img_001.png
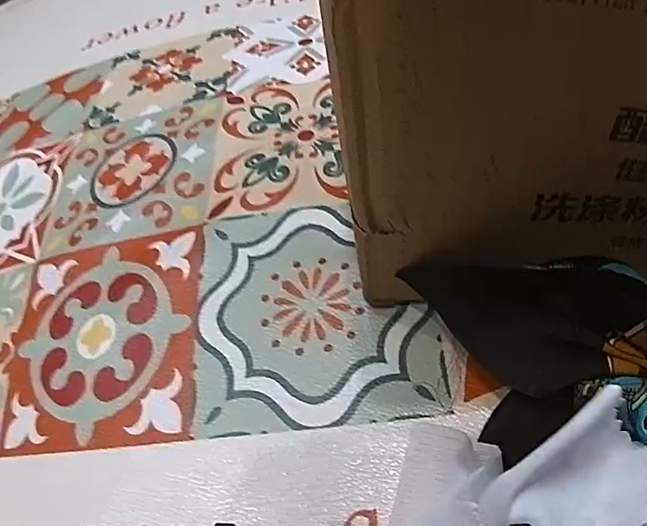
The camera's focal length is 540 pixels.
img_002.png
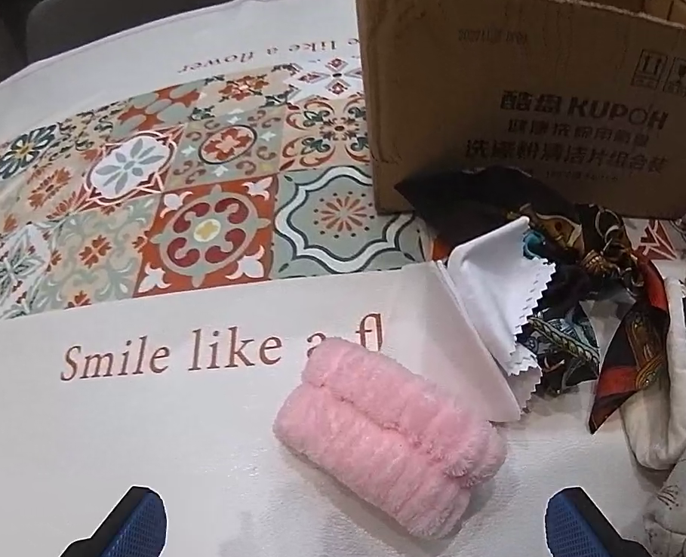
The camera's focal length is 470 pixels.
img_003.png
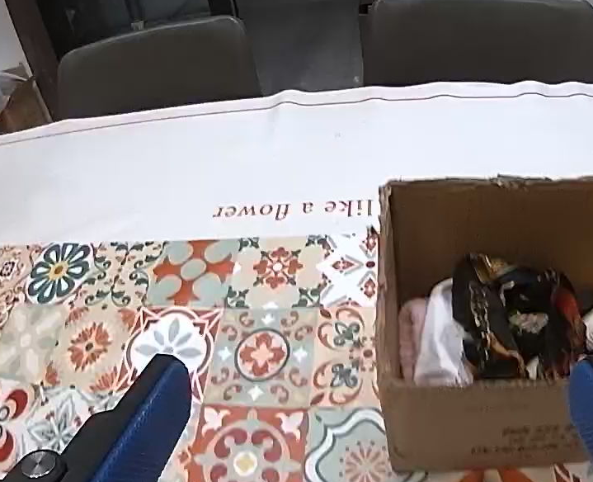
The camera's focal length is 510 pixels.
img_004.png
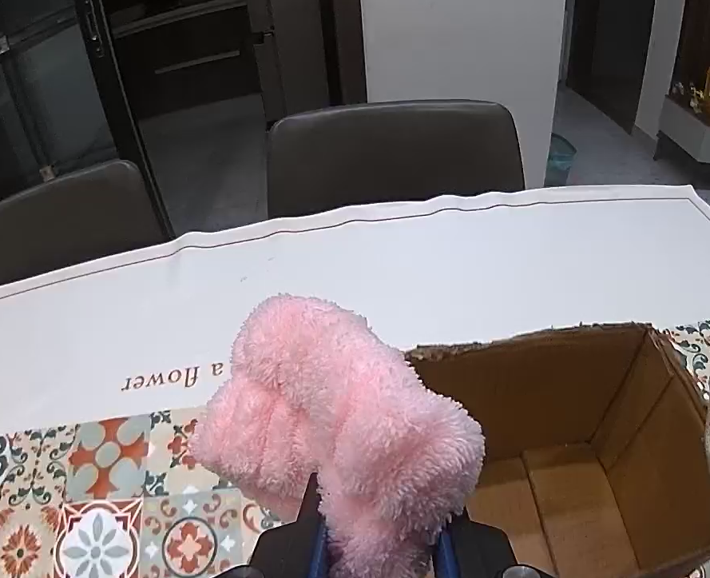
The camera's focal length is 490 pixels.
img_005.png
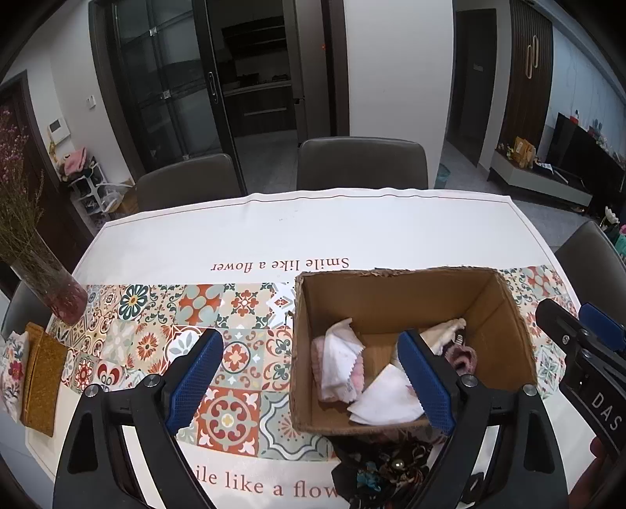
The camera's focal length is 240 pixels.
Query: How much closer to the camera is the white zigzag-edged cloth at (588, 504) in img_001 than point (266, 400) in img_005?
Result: 18.3 centimetres
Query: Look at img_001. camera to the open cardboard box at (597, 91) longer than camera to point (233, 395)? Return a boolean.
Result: false
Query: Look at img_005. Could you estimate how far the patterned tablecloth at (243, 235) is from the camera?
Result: 52.9 centimetres
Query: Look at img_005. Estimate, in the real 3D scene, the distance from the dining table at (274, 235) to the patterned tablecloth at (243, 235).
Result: 7.5 centimetres
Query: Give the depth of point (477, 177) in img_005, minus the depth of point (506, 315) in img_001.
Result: 192.4 centimetres
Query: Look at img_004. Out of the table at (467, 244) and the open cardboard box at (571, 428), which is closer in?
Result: the open cardboard box
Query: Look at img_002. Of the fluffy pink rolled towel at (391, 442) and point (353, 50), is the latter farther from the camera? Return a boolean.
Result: true
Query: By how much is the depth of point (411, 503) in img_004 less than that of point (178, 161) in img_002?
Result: 28.3 centimetres
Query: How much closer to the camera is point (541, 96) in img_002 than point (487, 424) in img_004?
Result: 10.9 centimetres
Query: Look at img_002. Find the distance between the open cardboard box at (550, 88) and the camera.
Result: 21.2 centimetres
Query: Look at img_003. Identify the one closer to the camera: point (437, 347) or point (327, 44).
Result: point (437, 347)
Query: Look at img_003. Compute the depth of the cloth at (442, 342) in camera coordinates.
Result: 32.8 centimetres
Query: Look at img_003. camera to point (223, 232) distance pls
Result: 56.2 centimetres
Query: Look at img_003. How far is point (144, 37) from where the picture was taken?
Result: 77.3 centimetres
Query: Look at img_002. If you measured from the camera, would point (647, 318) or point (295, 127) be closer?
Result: point (647, 318)
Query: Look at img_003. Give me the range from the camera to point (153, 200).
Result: 63.0 centimetres
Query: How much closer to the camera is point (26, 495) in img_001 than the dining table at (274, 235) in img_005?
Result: 34.1 centimetres
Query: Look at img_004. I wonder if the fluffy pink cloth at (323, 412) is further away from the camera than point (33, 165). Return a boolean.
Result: false
